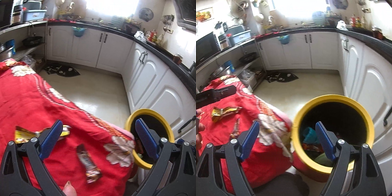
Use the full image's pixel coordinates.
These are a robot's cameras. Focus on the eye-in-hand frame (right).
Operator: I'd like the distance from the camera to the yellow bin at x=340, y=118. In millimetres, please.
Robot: Maybe 351mm.
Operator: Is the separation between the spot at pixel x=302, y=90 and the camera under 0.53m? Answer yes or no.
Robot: No.
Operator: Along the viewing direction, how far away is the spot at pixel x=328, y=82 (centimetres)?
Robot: Looks like 123.6cm.
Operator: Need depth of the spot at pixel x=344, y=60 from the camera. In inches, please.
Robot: 33.7in, roughly.
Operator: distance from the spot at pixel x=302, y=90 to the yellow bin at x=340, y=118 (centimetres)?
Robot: Around 87.5cm.
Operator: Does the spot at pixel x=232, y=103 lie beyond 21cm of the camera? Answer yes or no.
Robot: Yes.
